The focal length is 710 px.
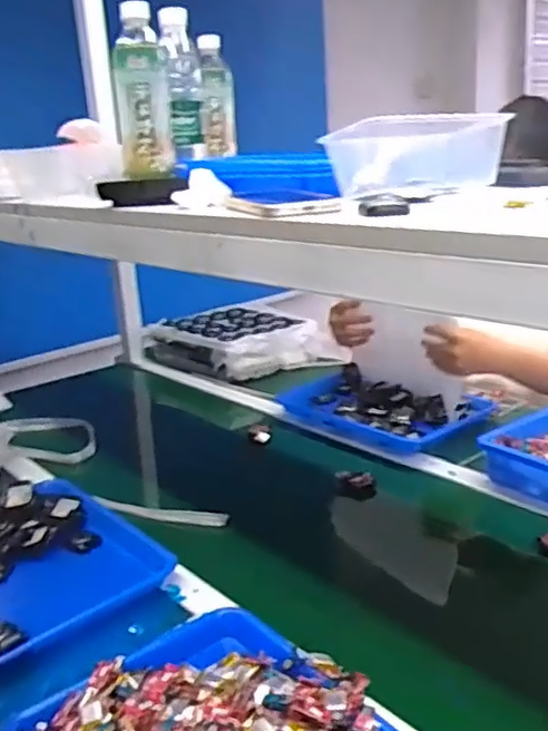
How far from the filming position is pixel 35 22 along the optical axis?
1.351 m

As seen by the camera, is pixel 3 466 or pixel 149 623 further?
pixel 3 466

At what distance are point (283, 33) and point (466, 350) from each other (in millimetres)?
1424

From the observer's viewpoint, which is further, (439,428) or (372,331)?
(372,331)

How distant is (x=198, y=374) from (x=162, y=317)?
0.258m

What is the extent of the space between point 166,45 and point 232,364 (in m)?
0.677

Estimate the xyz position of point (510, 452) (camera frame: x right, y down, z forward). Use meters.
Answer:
(0.317, 0.117, 0.945)

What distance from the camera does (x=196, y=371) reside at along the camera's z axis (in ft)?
4.858

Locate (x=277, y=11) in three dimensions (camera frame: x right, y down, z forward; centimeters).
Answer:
(1.1, -101.8, 202.9)

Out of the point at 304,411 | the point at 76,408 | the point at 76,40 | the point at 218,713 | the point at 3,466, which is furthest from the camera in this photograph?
the point at 76,408

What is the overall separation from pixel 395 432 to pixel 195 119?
0.538 m

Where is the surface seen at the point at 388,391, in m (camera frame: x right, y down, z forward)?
(0.196, 0.045, 1.210)

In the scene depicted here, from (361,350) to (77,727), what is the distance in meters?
0.840

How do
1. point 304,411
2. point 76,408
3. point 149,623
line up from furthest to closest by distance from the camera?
point 76,408 > point 304,411 > point 149,623

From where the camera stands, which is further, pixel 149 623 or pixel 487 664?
pixel 487 664

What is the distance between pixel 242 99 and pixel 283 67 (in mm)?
219

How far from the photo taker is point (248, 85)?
6.514 feet

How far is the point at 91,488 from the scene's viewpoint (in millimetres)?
1642

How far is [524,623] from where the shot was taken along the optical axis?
1491mm

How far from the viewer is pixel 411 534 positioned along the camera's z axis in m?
1.223

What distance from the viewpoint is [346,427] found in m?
1.160

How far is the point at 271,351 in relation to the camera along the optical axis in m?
1.457

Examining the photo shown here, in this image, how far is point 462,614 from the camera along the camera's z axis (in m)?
1.580
